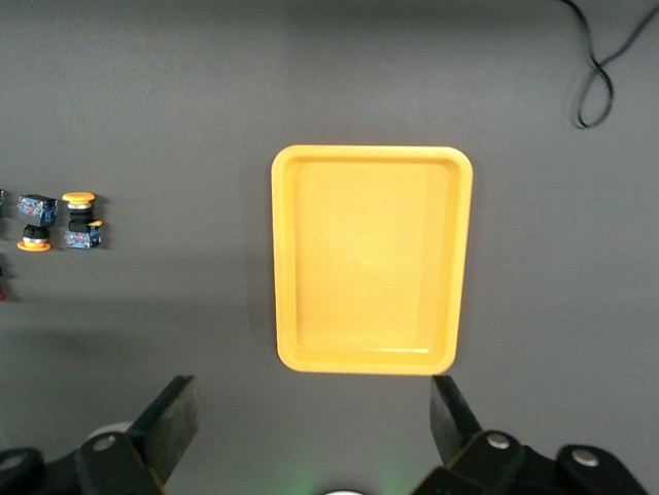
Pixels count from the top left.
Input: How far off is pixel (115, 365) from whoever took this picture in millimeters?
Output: 659 millimetres
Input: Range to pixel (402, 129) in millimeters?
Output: 540 millimetres
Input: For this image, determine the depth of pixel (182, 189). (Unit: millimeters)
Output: 578 millimetres
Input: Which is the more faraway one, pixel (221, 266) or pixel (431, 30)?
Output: pixel (221, 266)
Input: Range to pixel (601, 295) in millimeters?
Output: 588 millimetres
